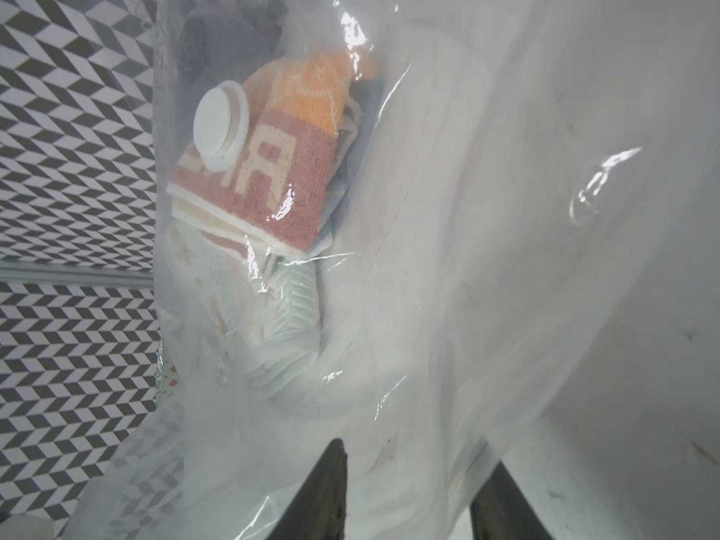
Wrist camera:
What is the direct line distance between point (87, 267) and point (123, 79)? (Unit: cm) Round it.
50 cm

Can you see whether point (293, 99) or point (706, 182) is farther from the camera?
Point (293, 99)

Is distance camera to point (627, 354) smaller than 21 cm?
Yes

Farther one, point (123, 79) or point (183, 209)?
Point (123, 79)

